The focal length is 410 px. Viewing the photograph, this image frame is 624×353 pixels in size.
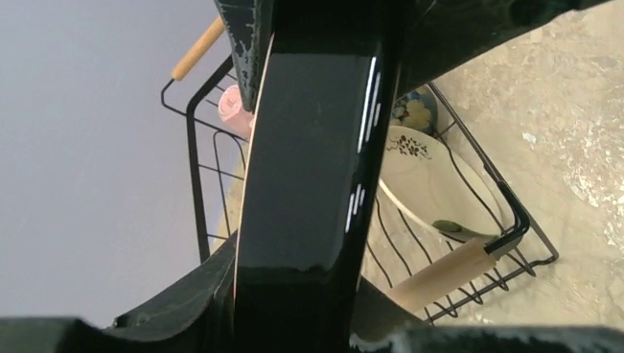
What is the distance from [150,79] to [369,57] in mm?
659

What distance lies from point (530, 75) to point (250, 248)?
18.32 inches

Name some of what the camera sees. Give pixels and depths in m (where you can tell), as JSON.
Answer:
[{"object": "rack", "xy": [517, 222]}, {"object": "glossy black dish", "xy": [306, 175], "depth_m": 0.071}, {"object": "cream plate", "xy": [430, 186], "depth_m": 0.429}]

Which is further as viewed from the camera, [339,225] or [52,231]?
[52,231]

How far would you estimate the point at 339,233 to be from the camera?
70 mm

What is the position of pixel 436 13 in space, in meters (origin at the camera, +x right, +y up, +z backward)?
(0.019, 0.025, -0.063)

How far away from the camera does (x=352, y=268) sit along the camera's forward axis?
0.07m

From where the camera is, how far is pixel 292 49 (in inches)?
2.79

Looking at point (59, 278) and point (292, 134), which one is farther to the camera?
point (59, 278)

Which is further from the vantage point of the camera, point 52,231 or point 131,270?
point 131,270

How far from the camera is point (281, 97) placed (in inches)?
2.82

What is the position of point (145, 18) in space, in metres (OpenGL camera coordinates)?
(-0.266, 0.251, -0.645)

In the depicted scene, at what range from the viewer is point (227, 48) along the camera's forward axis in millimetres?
760

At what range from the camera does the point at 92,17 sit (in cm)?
58.8

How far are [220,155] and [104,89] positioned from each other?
221mm

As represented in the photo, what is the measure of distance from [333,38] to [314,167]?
0.071 ft

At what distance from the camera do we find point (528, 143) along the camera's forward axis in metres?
0.43

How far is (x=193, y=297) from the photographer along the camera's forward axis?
3.32 inches
